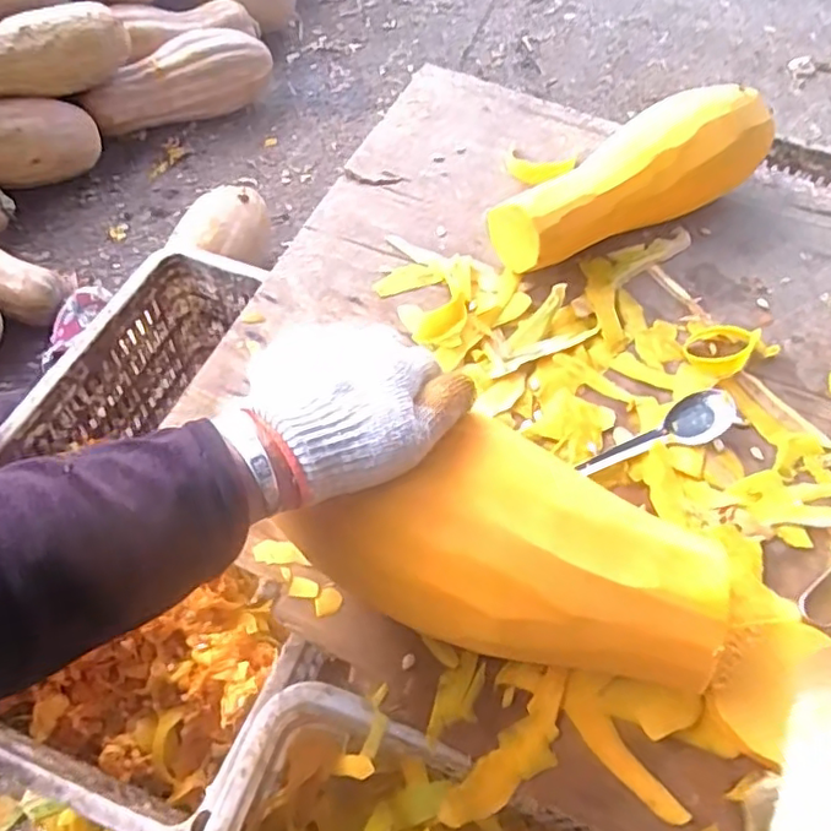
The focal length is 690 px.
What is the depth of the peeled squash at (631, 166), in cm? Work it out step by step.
Edges: (492, 247), (769, 109)
Real size ≈ 29.9 cm
Apparent size = √((769 - 492)² + (247 - 109)²) = 309 px
Depth = focal length · real size / apparent size = 690 · 29.9 / 309 = 66.8 cm
